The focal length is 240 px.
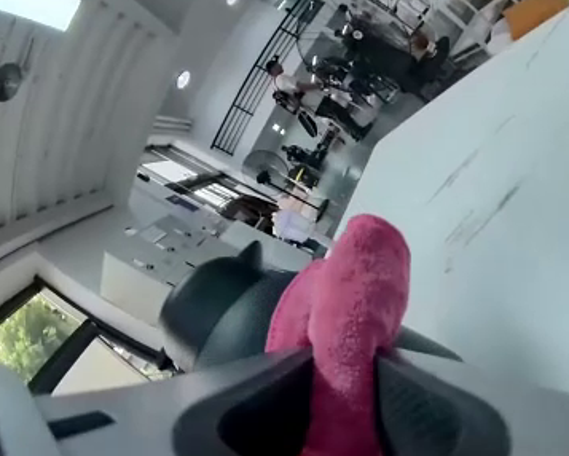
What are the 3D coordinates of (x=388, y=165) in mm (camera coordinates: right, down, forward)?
(258, -163, 559)

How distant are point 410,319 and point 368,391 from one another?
0.679 ft

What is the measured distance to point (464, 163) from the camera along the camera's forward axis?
0.876ft

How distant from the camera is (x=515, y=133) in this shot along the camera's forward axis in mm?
189

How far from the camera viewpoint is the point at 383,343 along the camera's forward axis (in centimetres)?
8.5

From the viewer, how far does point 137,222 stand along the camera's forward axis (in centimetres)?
273.3

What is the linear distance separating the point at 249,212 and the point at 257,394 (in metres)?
3.882

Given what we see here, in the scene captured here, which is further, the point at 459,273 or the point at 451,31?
the point at 451,31

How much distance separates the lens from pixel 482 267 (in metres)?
0.178

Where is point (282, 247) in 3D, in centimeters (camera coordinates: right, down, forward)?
(-2.1, 22.7, 275.9)

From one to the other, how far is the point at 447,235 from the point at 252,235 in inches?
99.95

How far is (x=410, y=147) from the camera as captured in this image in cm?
47.3

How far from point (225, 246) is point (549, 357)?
234.5 centimetres

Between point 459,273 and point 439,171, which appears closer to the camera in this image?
point 459,273

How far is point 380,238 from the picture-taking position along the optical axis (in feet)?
0.343

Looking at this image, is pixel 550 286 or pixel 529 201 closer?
pixel 550 286

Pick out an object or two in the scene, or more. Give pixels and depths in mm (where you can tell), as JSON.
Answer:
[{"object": "cloth", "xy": [343, 399], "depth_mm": 80}, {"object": "kettle", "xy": [223, 302]}]

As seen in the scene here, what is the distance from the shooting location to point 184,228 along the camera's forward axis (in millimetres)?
2247
